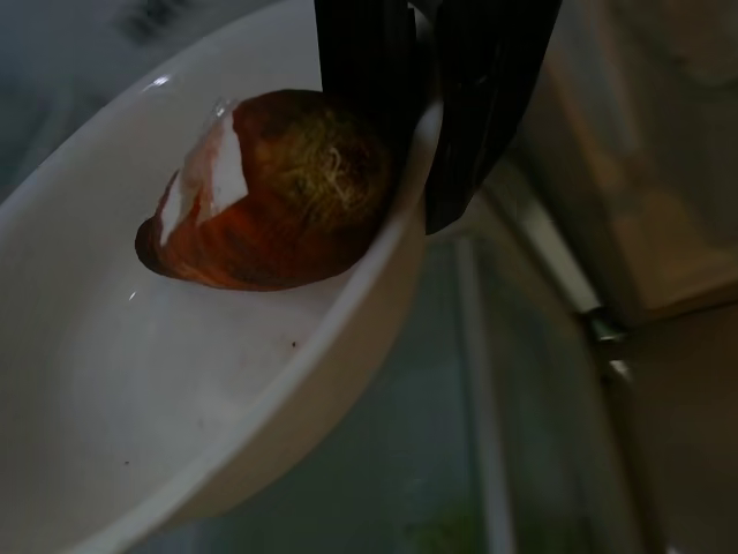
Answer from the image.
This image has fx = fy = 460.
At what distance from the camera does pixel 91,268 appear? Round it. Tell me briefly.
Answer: Maybe 6 in.
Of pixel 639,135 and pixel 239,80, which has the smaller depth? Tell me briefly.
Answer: Going with pixel 239,80.
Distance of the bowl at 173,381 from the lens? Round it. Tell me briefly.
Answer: Maybe 6 in.
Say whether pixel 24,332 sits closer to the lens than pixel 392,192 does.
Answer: Nope
